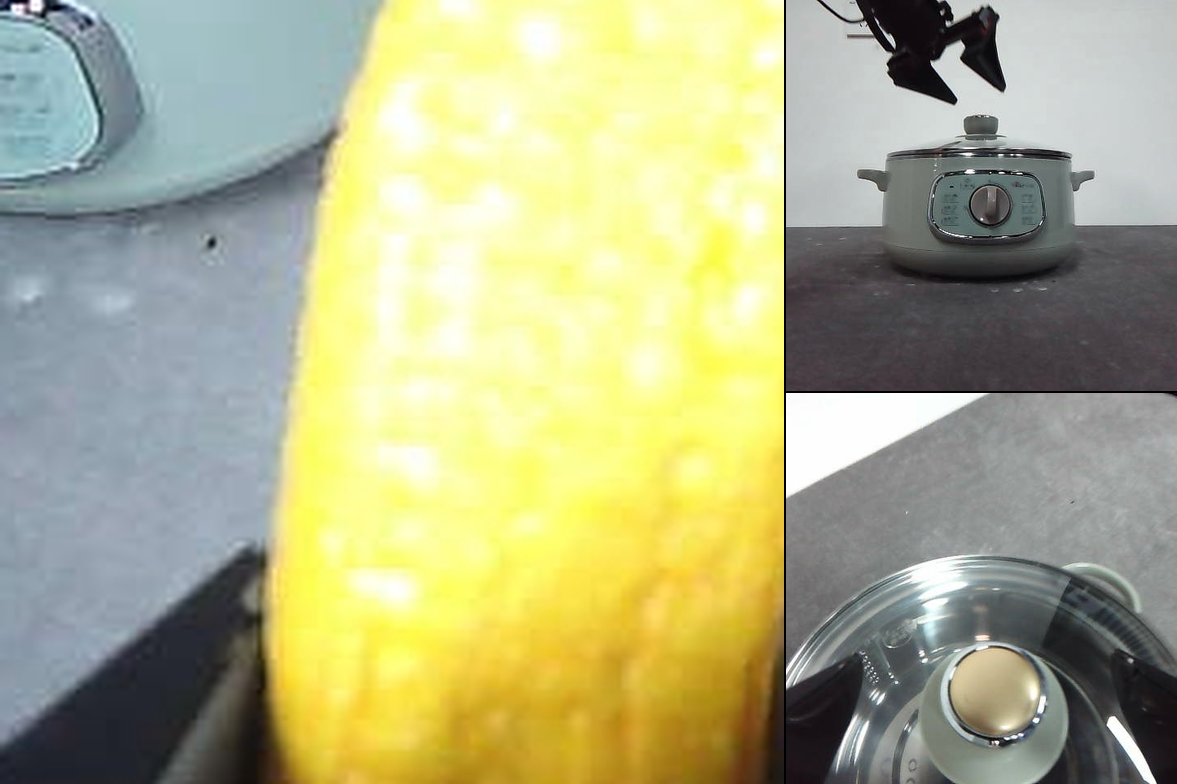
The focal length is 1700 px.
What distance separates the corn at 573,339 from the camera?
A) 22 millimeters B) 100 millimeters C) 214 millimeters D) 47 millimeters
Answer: B)
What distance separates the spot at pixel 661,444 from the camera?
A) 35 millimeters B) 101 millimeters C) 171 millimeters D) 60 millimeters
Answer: B)
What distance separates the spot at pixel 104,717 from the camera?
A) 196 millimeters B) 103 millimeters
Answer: B)
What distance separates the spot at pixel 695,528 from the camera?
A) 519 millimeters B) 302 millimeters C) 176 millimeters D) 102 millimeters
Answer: D)
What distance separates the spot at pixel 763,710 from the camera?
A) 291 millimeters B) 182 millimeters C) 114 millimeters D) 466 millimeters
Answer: C)
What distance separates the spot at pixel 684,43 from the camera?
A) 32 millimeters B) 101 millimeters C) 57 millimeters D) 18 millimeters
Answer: B)
